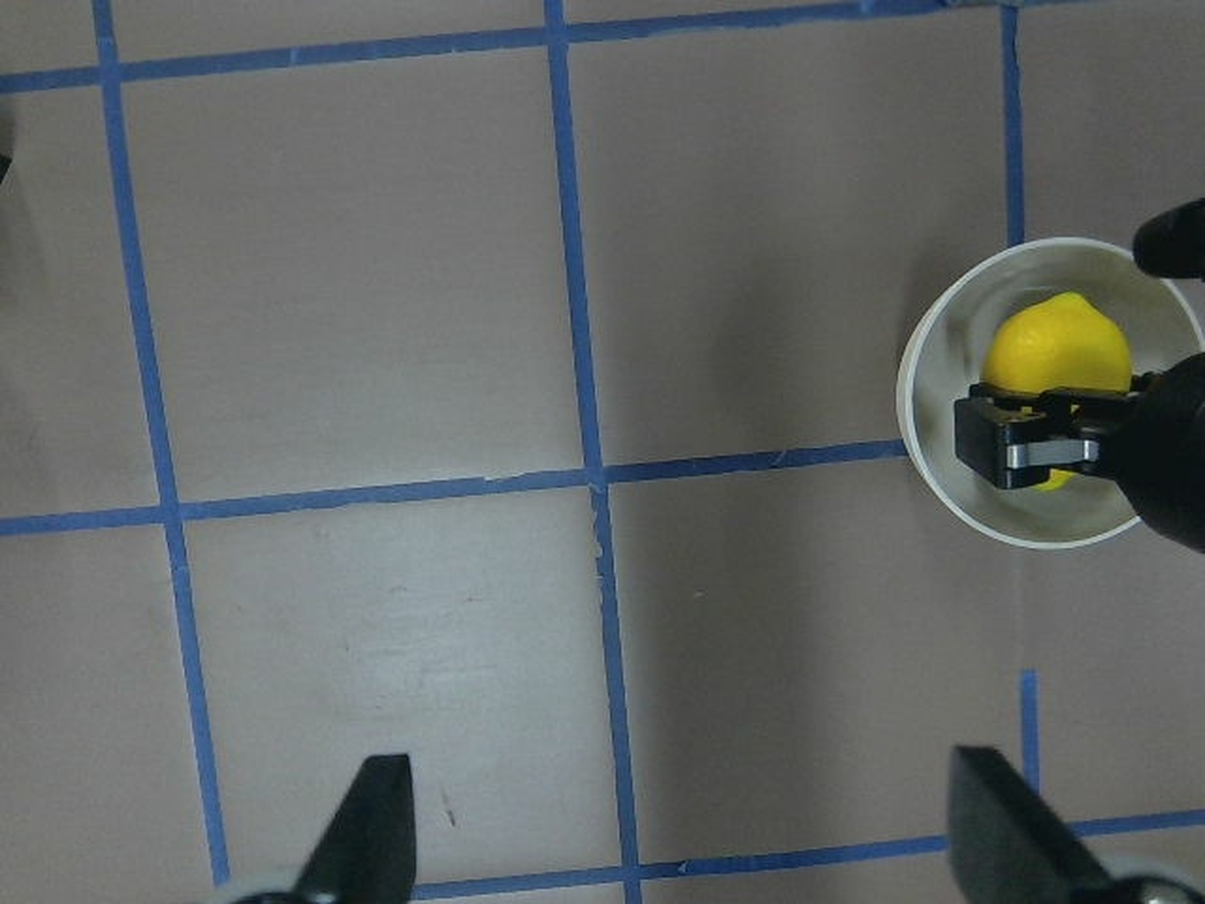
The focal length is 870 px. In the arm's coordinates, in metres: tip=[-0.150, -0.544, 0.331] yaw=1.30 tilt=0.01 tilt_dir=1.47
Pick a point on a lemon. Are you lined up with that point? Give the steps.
Lemon: at (1057, 343)
Spot straight below the gripper: (623, 495)
Offset right in the picture ~ 0.207 m
Offset up in the picture ~ 0.081 m
Picture right, in the arm's axes = (cos(yaw), sin(yaw)) = (cos(1.30), sin(1.30)) = (0.267, 0.964)
Picture up, in the arm's axes = (-sin(yaw), cos(yaw)) = (-0.964, 0.267)
Move = offset right * picture right + offset up * picture up = 0.207 * (0.267, 0.964) + 0.081 * (-0.964, 0.267) = (-0.023, 0.221) m
Target = tip + move = (-0.150, -0.544) + (-0.023, 0.221) = (-0.173, -0.323) m
Distance to move = sqrt((-0.023)**2 + 0.221**2) = 0.222 m
Lined up (within 0.02 m)? 0.222 >= 0.02, so no
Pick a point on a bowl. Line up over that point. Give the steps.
Bowl: at (1085, 513)
Spot straight below the gripper: (623, 495)
Offset right in the picture ~ 0.235 m
Offset up in the picture ~ -0.004 m
Picture right, in the arm's axes = (cos(yaw), sin(yaw)) = (cos(1.30), sin(1.30)) = (0.267, 0.964)
Picture up, in the arm's axes = (-sin(yaw), cos(yaw)) = (-0.964, 0.267)
Move = offset right * picture right + offset up * picture up = 0.235 * (0.267, 0.964) + (-0.004) * (-0.964, 0.267) = (0.067, 0.225) m
Target = tip + move = (-0.150, -0.544) + (0.067, 0.225) = (-0.083, -0.319) m
Distance to move = sqrt(0.067**2 + 0.225**2) = 0.235 m
Lined up already (within 0.02 m)? 0.235 >= 0.02, so no
